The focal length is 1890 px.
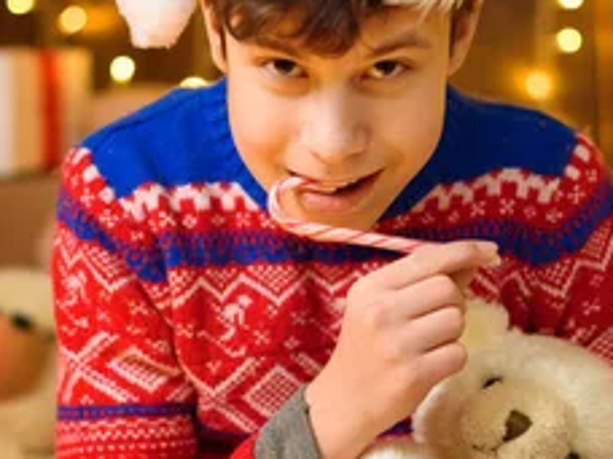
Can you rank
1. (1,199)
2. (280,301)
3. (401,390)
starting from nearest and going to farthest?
(401,390) < (280,301) < (1,199)

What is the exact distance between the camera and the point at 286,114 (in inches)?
45.9

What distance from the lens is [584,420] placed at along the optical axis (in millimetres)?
1137

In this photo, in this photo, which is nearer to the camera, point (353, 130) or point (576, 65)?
point (353, 130)

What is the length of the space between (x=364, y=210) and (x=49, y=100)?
1.69 metres

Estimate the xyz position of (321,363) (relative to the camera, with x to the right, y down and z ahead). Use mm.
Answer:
(10, 94, 1323)

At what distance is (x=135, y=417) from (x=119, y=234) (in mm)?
129

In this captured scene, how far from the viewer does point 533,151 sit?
135 centimetres

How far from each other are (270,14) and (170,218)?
8.6 inches

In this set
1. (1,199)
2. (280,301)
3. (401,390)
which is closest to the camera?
(401,390)

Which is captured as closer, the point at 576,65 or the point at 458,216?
the point at 458,216

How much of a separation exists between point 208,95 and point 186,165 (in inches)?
2.9

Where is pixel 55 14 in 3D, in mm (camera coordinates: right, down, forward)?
(-418, -357, 3147)

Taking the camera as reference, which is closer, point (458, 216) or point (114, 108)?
point (458, 216)

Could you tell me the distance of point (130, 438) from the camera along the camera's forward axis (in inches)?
51.0

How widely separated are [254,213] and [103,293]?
4.7 inches

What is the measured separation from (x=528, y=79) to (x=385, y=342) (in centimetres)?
185

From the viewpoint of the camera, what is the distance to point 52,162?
2.83m

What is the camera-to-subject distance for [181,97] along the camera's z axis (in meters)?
1.38

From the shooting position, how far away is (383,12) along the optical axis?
3.77ft

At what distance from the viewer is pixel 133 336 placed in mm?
1312

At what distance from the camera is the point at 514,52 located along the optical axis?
289 cm

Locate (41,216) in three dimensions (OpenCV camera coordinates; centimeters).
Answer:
(-39, -2, 276)
